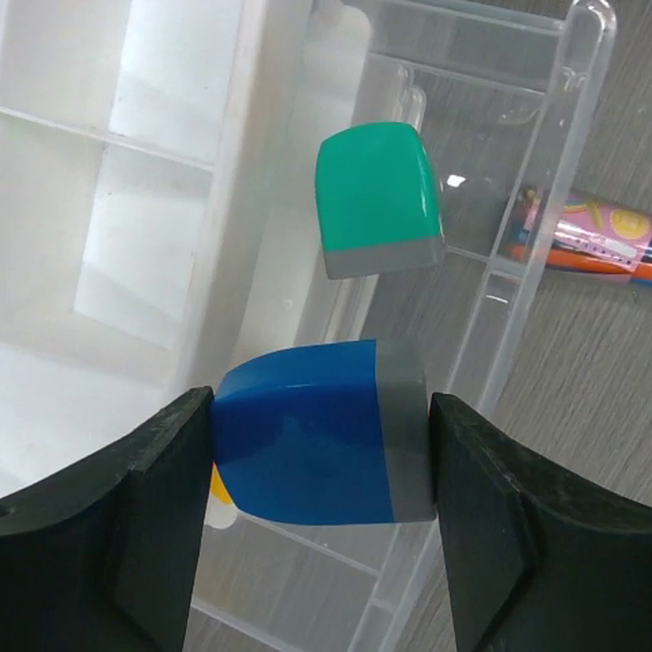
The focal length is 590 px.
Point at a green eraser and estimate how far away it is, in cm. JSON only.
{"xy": [378, 204], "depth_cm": 20.5}
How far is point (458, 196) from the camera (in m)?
0.353
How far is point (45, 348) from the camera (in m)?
0.183
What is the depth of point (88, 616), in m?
0.069
